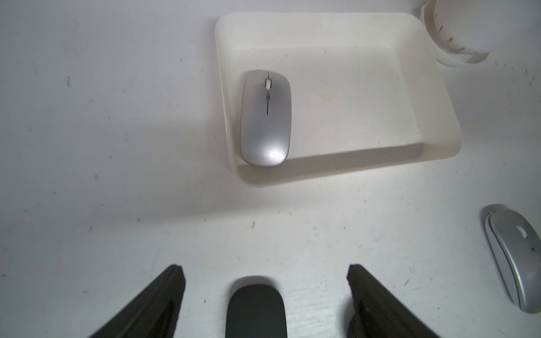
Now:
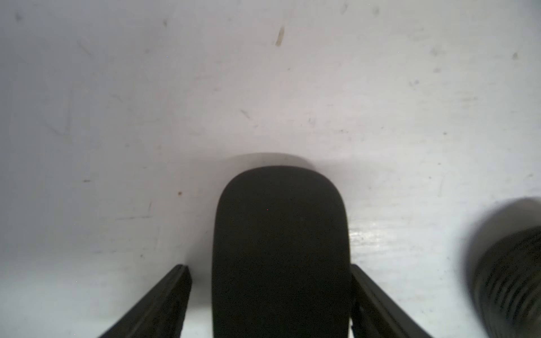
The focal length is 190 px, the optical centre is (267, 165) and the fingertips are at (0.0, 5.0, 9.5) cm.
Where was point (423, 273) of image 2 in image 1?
[326, 335]
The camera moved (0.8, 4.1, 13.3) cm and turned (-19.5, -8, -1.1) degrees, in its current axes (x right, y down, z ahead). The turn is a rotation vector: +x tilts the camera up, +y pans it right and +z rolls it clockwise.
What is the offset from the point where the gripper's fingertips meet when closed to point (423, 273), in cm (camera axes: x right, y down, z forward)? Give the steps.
Same point in image 1: (326, 335)
Lens distortion: small
Corrected for the turn = (326, 335) rotated by (19.5, 8, 1.1) degrees = (339, 249)
Disparity in x = 339 - 423 = -84 px
Pixels from centre = 339 - 267 = 72 px
Depth = (focal length * move right - pixels from centre * move ahead) / disparity = (190 * 0.8 - 72 * 13.3) / (-84) = (152 - 957.6) / (-84) = -805.6 / (-84) = 9.6 cm
Right of the camera ≈ 7.9 cm
Down from the camera ≈ 5.1 cm
Offset = (right, down, depth) - fingertips = (7.9, 5.1, 9.6) - (0.0, 5.0, 9.5) = (7.9, 0.1, 0.1) cm
Between the fingers? no
